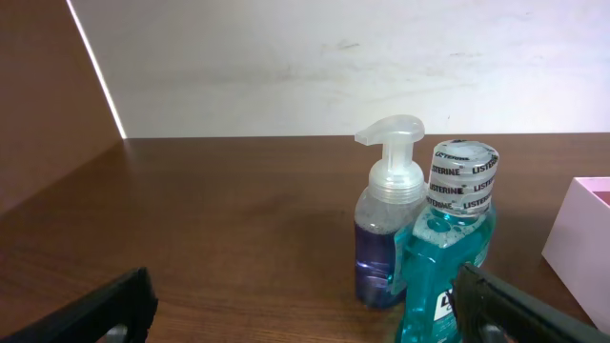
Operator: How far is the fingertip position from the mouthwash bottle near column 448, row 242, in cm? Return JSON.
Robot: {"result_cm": 10.1}
